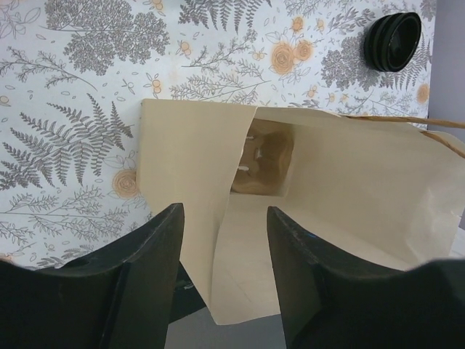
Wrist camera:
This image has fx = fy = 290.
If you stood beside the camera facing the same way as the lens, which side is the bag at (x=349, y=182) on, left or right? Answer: Right.
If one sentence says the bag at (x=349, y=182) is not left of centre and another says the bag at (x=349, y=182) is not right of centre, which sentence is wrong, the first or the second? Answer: The second.
